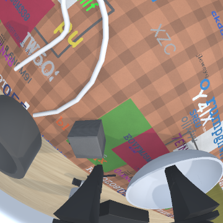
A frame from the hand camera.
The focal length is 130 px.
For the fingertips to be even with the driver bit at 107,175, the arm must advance 0.026 metres.
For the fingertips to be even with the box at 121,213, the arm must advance 0.008 metres.
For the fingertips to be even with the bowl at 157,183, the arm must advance 0.023 metres.
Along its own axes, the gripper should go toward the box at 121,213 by 0.016 metres to the left and 0.162 metres down.
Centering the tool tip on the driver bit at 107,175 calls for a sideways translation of 0.034 metres to the left.
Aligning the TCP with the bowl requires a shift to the right.
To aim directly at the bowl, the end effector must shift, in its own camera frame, down.
